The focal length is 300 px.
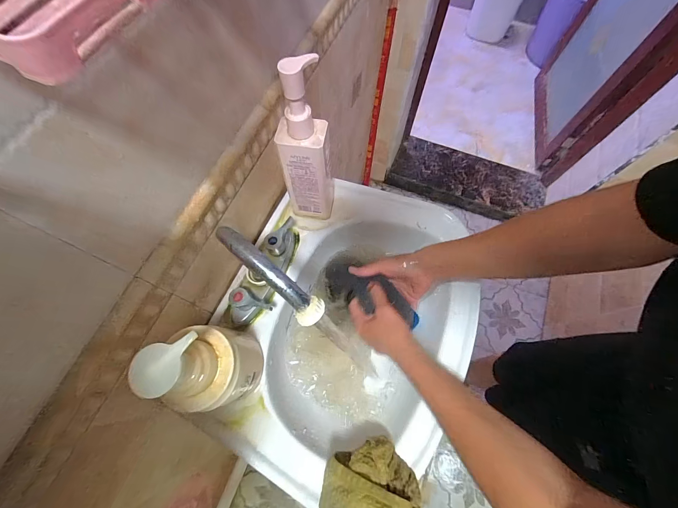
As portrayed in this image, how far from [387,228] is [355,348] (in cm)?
22.9

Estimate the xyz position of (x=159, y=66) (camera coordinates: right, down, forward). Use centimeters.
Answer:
(-14.7, -15.3, 24.1)

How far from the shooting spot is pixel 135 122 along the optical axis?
240 mm

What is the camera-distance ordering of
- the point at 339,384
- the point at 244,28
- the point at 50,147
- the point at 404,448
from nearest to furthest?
the point at 50,147 → the point at 244,28 → the point at 404,448 → the point at 339,384

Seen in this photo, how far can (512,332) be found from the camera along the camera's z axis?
117.3cm

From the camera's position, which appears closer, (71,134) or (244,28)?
(71,134)

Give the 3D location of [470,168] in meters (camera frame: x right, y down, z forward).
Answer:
(0.613, -0.400, 1.377)

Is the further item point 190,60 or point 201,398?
point 201,398

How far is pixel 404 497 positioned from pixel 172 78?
0.500 meters

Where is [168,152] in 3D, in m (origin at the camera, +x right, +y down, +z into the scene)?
(-0.162, -0.097, 0.282)

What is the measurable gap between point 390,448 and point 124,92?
48.2cm

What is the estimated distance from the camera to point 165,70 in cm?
24.8

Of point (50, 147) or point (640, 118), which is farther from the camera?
point (640, 118)

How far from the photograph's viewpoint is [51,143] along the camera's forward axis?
7.61 inches

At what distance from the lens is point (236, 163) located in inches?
15.32

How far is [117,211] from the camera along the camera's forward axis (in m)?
0.256

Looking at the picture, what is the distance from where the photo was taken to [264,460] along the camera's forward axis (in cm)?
40.3

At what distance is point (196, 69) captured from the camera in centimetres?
27.6

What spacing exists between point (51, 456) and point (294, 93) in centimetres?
42.8

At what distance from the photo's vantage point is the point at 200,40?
0.886 feet

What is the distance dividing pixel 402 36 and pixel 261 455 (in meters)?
1.012

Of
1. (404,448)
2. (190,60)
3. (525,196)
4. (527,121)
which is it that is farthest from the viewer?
(527,121)

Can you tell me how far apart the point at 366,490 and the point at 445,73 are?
184.7 cm
